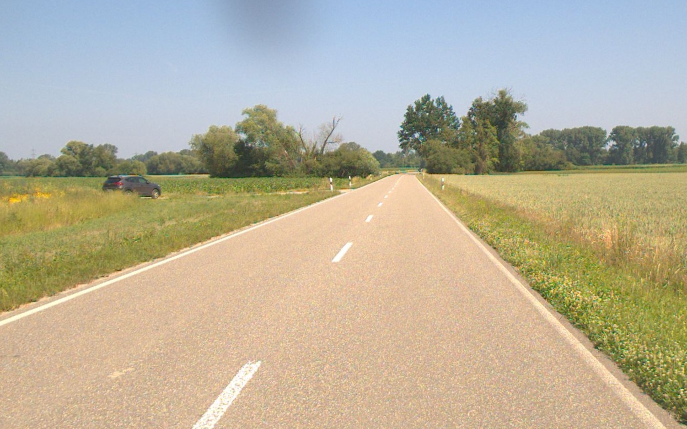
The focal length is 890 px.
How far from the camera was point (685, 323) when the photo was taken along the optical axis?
7.89m

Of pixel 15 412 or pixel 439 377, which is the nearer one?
pixel 15 412

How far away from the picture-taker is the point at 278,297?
11.1 m

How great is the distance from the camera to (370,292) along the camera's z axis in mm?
11386

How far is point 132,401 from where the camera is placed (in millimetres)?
6116

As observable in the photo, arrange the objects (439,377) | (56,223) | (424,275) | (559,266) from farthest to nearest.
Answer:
(56,223) > (424,275) > (559,266) > (439,377)

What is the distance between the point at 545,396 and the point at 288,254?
1069 cm

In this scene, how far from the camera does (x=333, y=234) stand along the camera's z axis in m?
21.3

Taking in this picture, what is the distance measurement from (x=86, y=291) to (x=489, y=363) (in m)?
6.34

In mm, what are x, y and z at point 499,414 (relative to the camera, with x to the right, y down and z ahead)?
(1005, 1228, 5717)

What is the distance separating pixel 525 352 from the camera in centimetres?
769

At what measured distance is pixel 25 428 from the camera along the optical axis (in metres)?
5.56

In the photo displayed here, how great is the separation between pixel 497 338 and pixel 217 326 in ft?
9.09

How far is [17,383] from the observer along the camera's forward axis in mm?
6801

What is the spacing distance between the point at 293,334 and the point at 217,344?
838 millimetres

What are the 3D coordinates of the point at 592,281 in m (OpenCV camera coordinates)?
(2.83, 0.74, 9.98)

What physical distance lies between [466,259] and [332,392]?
9.45 metres

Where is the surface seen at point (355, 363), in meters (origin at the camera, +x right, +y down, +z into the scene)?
(0.11, 1.14, 7.22)

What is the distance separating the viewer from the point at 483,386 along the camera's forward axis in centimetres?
638

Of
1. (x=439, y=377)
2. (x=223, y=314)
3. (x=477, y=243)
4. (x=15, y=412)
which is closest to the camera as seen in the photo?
(x=15, y=412)

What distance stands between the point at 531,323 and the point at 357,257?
707cm

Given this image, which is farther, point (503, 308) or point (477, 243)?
point (477, 243)

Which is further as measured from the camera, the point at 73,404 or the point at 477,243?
the point at 477,243
